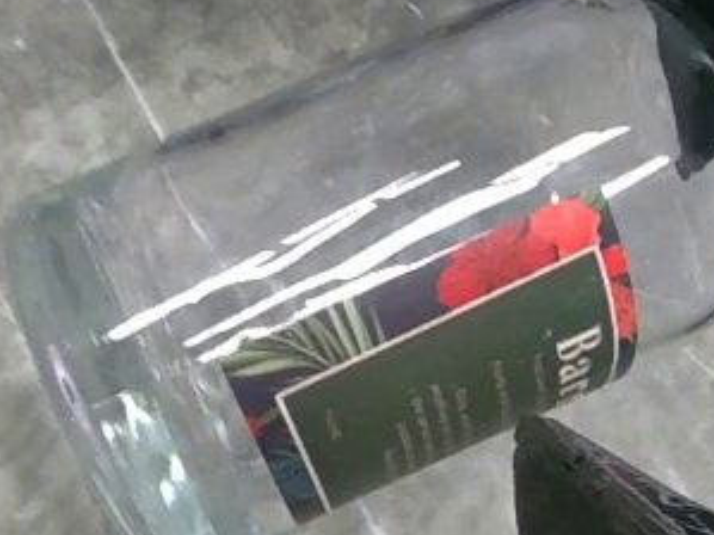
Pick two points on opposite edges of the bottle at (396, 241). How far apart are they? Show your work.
True size ≈ 8.0 cm
Endpoints: (324, 74), (481, 439)
Apparent size = √((481 − 324)² + (439 − 74)²) = 397 px
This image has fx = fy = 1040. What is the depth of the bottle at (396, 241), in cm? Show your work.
Depth = focal length × true size / apparent size = 1040 × 8.0 / 397 = 21.0 cm
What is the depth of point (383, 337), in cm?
19.5
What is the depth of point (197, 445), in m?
0.20
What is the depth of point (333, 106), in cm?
20.2
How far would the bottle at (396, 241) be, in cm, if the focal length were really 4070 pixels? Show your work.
Depth = focal length × true size / apparent size = 4070 × 8.0 / 397 = 82.0 cm
